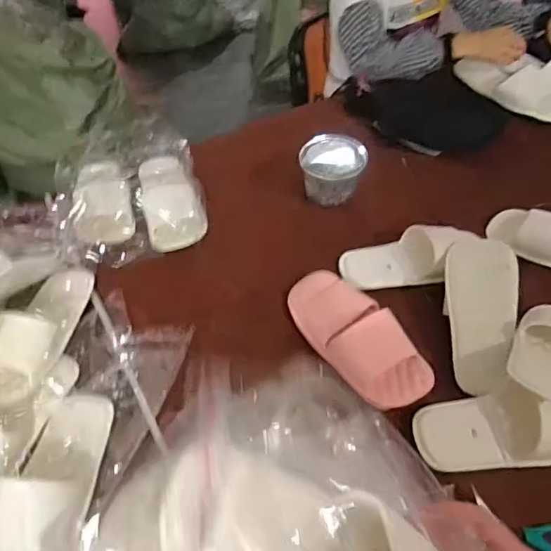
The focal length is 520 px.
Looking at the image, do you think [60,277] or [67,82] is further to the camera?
[67,82]

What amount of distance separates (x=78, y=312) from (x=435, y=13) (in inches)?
45.24

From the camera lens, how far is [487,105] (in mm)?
1078

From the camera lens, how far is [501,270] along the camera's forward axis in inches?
29.28

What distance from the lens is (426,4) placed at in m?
1.302

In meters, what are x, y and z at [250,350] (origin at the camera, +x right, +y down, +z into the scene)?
(-0.035, 0.106, 0.738)

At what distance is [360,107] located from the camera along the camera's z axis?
1.127 metres

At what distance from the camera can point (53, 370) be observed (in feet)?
2.310

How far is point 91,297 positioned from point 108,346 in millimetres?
101

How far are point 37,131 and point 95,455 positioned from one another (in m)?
1.191

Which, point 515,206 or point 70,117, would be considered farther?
point 70,117

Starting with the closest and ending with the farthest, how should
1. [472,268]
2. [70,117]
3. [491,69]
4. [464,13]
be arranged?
[472,268]
[491,69]
[464,13]
[70,117]

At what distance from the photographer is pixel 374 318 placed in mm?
710

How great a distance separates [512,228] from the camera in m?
0.863

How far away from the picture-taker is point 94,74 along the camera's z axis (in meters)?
1.478

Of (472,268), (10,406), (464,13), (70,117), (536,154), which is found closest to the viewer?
(10,406)

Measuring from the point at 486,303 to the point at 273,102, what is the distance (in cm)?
181.2

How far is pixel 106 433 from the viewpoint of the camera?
661mm

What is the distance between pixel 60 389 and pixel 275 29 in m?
1.879

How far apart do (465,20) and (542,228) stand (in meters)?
0.764

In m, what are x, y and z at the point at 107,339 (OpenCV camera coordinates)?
(-0.241, 0.091, 0.746)

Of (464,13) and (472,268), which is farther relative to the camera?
(464,13)

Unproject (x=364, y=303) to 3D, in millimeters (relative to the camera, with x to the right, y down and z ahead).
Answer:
(127, 40, 740)
